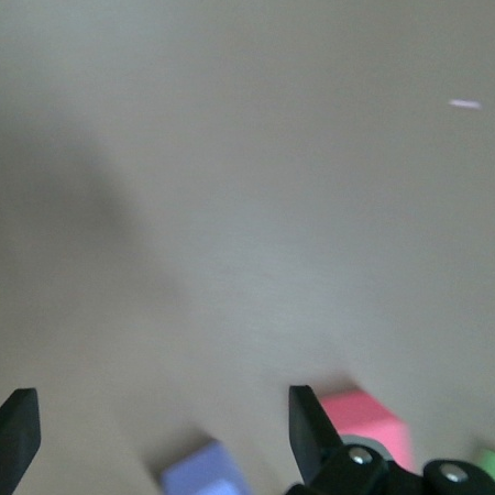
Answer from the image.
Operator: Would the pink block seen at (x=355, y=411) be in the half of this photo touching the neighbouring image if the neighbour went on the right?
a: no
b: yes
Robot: b
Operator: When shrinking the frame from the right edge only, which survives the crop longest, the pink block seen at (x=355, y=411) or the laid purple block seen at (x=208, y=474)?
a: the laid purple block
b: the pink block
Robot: a
